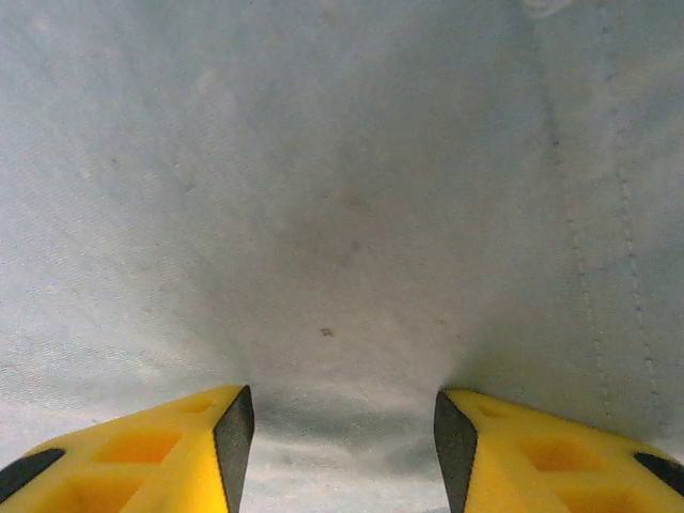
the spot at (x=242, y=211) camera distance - 7 centimeters
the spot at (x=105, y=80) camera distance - 6 centimeters
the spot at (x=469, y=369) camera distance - 8 centimeters
